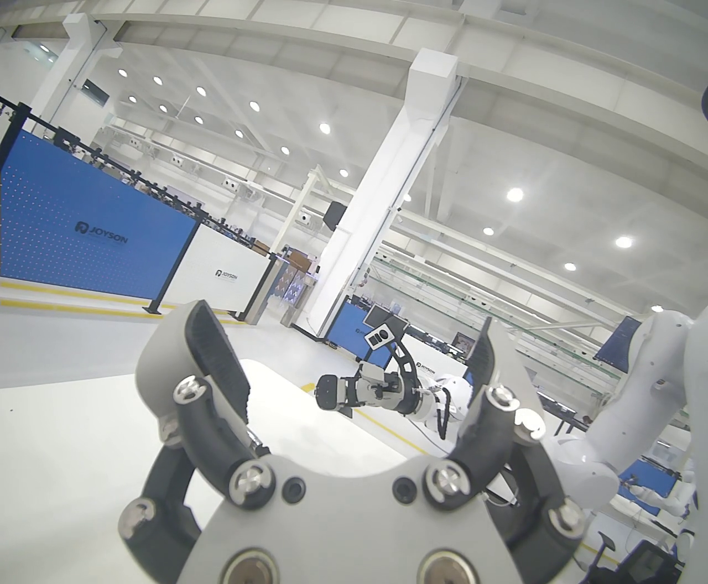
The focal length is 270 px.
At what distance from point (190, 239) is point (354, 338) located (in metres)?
3.032

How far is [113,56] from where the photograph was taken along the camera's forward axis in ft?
17.268

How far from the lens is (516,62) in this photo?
10.649ft

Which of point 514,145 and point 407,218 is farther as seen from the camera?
point 407,218

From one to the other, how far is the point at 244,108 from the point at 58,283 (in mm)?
5395

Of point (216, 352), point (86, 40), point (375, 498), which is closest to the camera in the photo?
point (375, 498)

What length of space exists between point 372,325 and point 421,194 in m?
3.733

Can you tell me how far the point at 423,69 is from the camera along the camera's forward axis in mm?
3188

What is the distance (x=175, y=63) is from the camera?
5175 millimetres

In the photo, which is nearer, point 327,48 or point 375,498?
point 375,498

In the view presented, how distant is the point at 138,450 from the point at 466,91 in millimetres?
5444

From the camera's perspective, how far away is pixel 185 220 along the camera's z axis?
8.321 ft

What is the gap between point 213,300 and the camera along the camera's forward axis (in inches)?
132.86

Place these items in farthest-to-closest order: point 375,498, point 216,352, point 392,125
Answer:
point 392,125 → point 216,352 → point 375,498

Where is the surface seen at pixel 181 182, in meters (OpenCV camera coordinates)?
(-3.985, -2.845, 6.069)

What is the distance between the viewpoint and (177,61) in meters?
5.103

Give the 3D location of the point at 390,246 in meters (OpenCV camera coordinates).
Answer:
(0.933, -1.270, 5.954)

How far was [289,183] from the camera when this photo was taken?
6052 mm

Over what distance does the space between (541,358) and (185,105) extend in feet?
31.538

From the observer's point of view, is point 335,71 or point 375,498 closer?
point 375,498

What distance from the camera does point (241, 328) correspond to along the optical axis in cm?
349.8

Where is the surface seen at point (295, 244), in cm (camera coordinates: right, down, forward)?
(-119.9, -131.0, 589.8)

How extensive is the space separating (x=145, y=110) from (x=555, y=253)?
980.9 centimetres
